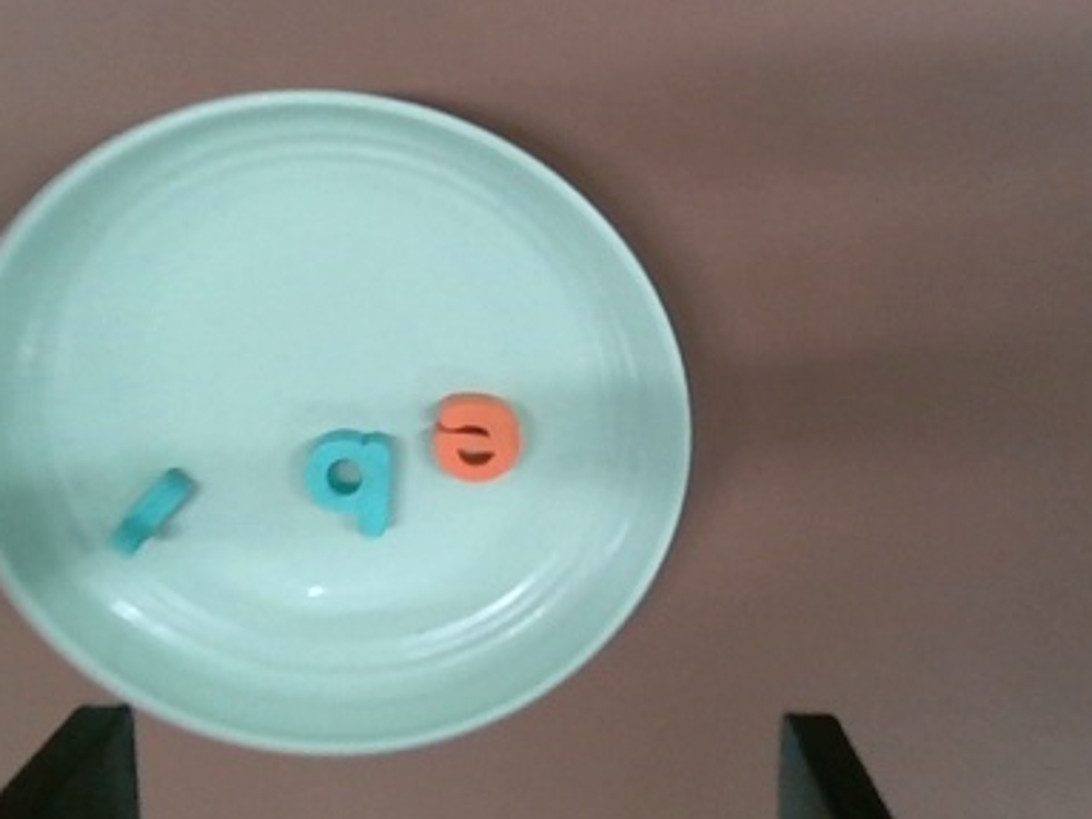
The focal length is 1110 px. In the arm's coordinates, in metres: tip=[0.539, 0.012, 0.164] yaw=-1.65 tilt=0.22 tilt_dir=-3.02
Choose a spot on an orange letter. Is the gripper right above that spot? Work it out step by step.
Orange letter: at (480, 432)
Going straight down, the gripper lands at: (470, 361)
Offset right in the image ≈ 0.003 m
Offset up in the image ≈ -0.022 m
Image right, in the arm's axes = (cos(yaw), sin(yaw)) = (cos(-1.65), sin(-1.65)) = (-0.079, -0.997)
Image up, in the arm's axes = (-sin(yaw), cos(yaw)) = (0.997, -0.079)
Move = offset right × image right + offset up × image up = 0.003 × (-0.079, -0.997) + (-0.022) × (0.997, -0.079) = (-0.022, -0.001) m
Target = tip + move = (0.539, 0.012) + (-0.022, -0.001) = (0.517, 0.011) m
Distance to move = √((-0.022)² + (-0.001)²) = 0.022 m
Lined up (within 0.02 m)? 0.022 ≥ 0.02, so no
